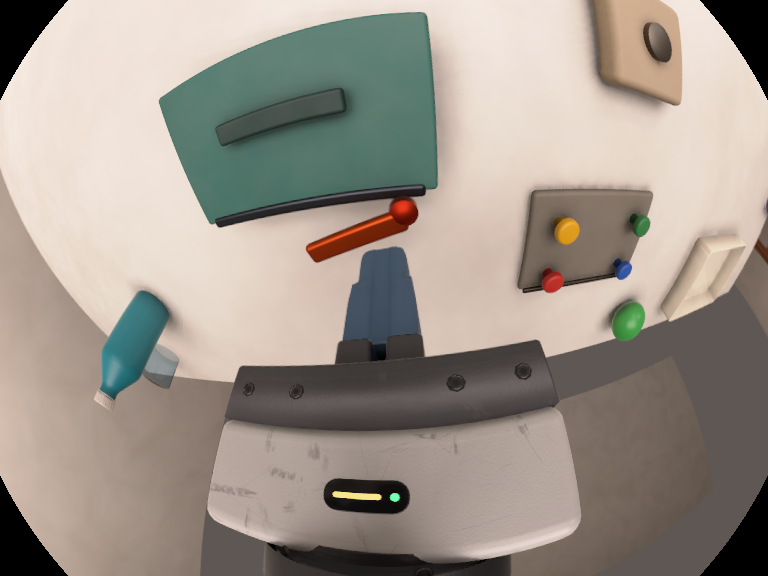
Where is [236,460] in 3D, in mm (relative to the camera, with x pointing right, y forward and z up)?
(-40, 51, -47)

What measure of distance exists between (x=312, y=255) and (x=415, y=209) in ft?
0.278

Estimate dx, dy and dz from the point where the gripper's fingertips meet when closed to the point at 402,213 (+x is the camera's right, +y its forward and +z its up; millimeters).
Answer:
(9, 33, 44)

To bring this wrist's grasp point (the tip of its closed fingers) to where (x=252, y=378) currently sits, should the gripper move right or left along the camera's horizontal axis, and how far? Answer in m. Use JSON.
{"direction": "left", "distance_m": 0.045}

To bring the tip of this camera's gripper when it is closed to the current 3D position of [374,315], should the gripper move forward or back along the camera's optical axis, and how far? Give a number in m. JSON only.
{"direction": "back", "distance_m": 0.041}

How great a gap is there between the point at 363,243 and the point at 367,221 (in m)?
0.017

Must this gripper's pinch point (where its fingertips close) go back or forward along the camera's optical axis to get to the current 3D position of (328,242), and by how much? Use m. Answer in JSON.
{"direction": "forward", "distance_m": 0.052}

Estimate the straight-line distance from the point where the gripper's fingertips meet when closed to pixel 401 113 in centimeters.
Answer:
11.6

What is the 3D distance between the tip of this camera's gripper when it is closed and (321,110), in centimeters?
11.8

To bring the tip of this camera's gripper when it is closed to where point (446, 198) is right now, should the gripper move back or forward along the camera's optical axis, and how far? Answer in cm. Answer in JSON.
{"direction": "forward", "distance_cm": 12.0}

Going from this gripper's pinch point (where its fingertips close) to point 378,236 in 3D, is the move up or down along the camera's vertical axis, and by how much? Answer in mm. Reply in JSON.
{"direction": "up", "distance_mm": 31}

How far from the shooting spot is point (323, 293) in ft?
1.157

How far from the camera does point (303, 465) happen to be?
49mm

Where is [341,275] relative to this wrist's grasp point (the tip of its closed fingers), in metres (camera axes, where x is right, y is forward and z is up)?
(-0.058, 0.198, 0.011)

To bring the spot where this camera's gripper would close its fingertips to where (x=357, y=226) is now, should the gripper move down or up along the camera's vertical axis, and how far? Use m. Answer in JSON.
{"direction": "up", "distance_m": 0.038}

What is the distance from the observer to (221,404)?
1719mm

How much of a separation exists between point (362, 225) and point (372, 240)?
1.4 centimetres

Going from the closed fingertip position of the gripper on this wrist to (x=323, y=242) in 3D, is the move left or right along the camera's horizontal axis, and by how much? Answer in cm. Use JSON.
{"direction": "left", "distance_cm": 4.7}

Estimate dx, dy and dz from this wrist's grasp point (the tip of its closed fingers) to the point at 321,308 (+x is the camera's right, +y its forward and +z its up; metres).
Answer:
(-0.096, 0.244, -0.036)

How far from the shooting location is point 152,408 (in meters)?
1.056
